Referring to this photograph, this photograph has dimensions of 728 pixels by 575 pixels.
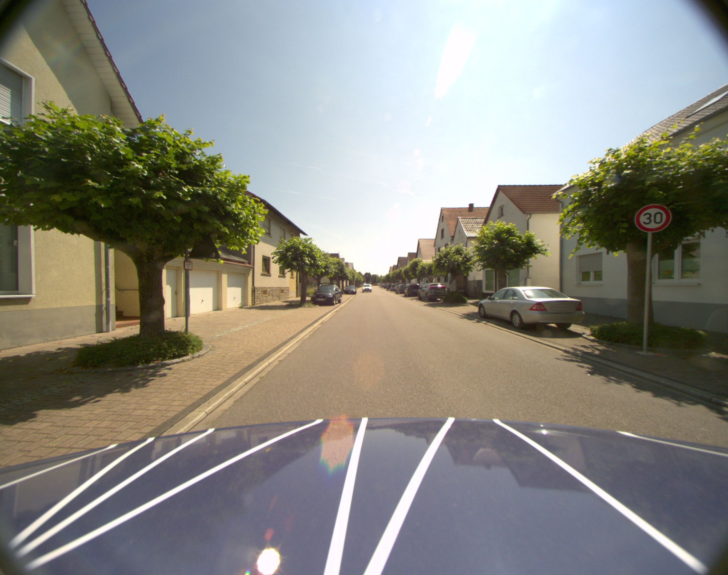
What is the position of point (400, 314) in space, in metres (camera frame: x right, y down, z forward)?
(1.88, 1.30, 13.57)

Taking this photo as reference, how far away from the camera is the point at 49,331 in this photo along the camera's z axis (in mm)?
6171

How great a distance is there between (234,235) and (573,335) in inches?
405

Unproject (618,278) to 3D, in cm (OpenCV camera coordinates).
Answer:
(1044, -49, 1055)

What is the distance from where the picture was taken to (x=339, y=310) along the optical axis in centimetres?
1739

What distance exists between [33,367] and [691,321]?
17039 millimetres

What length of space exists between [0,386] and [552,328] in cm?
1351

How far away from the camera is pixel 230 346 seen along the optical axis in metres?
6.95

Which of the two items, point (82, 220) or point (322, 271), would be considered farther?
point (322, 271)

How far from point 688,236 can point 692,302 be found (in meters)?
4.44

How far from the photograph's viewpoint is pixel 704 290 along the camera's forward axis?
7.78 m

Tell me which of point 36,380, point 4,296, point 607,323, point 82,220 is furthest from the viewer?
point 607,323

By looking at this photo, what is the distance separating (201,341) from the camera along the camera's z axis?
7374 mm

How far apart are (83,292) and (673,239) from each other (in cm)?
1447

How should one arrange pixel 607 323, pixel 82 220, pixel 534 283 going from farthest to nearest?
pixel 534 283 → pixel 607 323 → pixel 82 220

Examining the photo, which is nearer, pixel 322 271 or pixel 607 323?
pixel 607 323

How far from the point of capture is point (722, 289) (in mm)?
7373

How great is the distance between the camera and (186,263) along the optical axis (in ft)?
19.0

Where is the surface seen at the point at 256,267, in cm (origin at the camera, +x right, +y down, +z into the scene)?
(-754, -155, 1772)

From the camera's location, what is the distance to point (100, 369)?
4.42 m

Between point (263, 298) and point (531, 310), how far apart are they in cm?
1679

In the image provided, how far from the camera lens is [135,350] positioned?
5.08 meters

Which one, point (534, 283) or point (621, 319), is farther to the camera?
point (534, 283)
